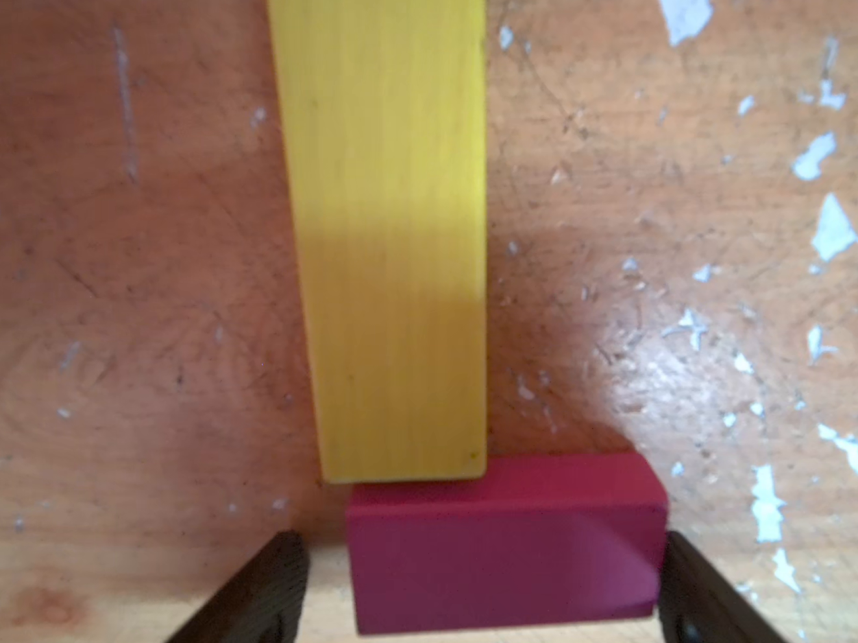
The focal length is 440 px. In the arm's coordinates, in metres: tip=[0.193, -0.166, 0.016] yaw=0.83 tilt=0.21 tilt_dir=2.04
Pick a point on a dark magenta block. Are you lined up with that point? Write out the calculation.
Dark magenta block: at (502, 546)
Going straight down, the gripper lands at: (475, 553)
Gap right in the picture ≈ 0.004 m
Gap up in the picture ≈ 0.013 m
Picture right, in the arm's axes = (cos(yaw), sin(yaw)) = (cos(0.83), sin(0.83)) = (0.675, 0.738)
Picture up, in the arm's axes = (-sin(yaw), cos(yaw)) = (-0.738, 0.675)
Move = gap right * picture right + gap up * picture up = 0.004 * (0.675, 0.738) + 0.013 * (-0.738, 0.675) = (-0.007, 0.012) m
New position = tip + move = (0.193, -0.166) + (-0.007, 0.012) = (0.186, -0.154) m
Length of the move = sqrt((-0.007)^2 + 0.012^2) = 0.014 m
Lined up (within 0.02 m)? 0.014 < 0.02, so yes
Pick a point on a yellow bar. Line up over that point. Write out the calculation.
Yellow bar: at (392, 199)
Going straight down, the gripper lands at: (475, 553)
Gap right in the picture ≈ -0.012 m
Gap up in the picture ≈ 0.071 m
Picture right, in the arm's axes = (cos(yaw), sin(yaw)) = (cos(0.83), sin(0.83)) = (0.675, 0.738)
Picture up, in the arm's axes = (-sin(yaw), cos(yaw)) = (-0.738, 0.675)
Move = gap right * picture right + gap up * picture up = -0.012 * (0.675, 0.738) + 0.071 * (-0.738, 0.675) = (-0.060, 0.039) m
New position = tip + move = (0.193, -0.166) + (-0.060, 0.039) = (0.133, -0.127) m
Length of the move = sqrt((-0.060)^2 + 0.039^2) = 0.072 m
Lined up to begin with (within 0.02 m)? 0.072 >= 0.02, so no
